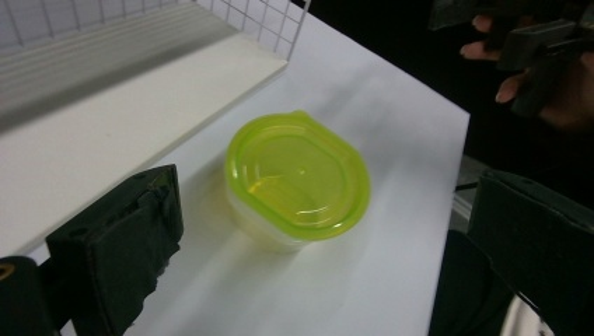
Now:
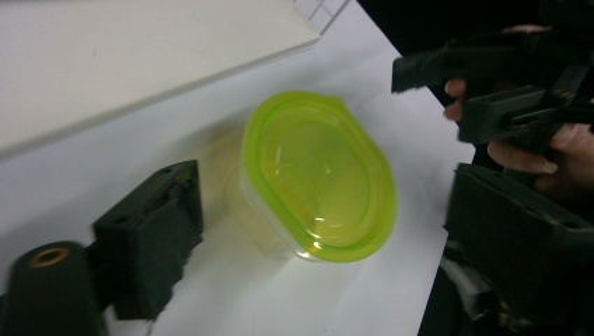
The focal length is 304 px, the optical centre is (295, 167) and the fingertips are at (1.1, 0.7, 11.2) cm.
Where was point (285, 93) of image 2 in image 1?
[254, 120]
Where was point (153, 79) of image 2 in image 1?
[154, 140]
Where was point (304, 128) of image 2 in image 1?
[276, 143]
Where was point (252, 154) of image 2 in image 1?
[234, 175]
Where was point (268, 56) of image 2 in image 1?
[245, 93]
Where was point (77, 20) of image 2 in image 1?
[91, 114]
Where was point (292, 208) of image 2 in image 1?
[276, 208]
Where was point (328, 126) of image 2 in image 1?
[296, 136]
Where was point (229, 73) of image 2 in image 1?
[214, 117]
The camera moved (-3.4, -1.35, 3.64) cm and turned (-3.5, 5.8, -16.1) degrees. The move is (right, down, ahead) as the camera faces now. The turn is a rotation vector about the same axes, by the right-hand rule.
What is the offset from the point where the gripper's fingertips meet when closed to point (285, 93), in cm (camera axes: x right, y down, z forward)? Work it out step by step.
Match in image 1: (254, 120)
Lens distortion: small
Corrected for the turn = (254, 120) rotated by (3.5, -5.8, 16.1) degrees = (240, 86)
Parallax in x = 240 − 285 = -45 px
Pixels from centre = 240 − 295 = -55 px
Depth = (focal length × move right − pixels from centre × move ahead) ÷ parallax = (304 × (-3.4) − (-55) × 3.64) ÷ (-45) = (-1033.6 − (-200.2)) ÷ (-45) = -833.4 ÷ (-45) = 18.5 cm
Right of the camera = (x − centre x) × depth ÷ focal length = (285 − 295) × 18.5 ÷ 304 = -0.6 cm
Down from the camera = (y − centre y) × depth ÷ focal length = (93 − 167) × 18.5 ÷ 304 = -4.5 cm
Offset = (right, down, depth) − fingertips = (-0.6, -4.5, 18.5) − (1.1, 0.7, 11.2) = (-1.7, -5.2, 7.3) cm
Between the fingers? no
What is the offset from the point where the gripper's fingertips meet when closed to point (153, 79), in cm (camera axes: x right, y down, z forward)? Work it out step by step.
Match in image 1: (154, 140)
Lens distortion: small
Corrected for the turn = (154, 140) rotated by (3.5, -5.8, 16.1) degrees = (130, 74)
Parallax in x = 130 − 153 = -23 px
Pixels from centre = 130 − 295 = -165 px
Depth = (focal length × move right − pixels from centre × move ahead) ÷ parallax = (304 × (-3.4) − (-165) × 3.64) ÷ (-23) = (-1033.6 − (-600.6)) ÷ (-23) = -433 ÷ (-23) = 18.8 cm
Right of the camera = (x − centre x) × depth ÷ focal length = (153 − 295) × 18.8 ÷ 304 = -8.8 cm
Down from the camera = (y − centre y) × depth ÷ focal length = (79 − 167) × 18.8 ÷ 304 = -5.4 cm
Offset = (right, down, depth) − fingertips = (-8.8, -5.4, 18.8) − (1.1, 0.7, 11.2) = (-9.9, -6.1, 7.6) cm
Between the fingers? no
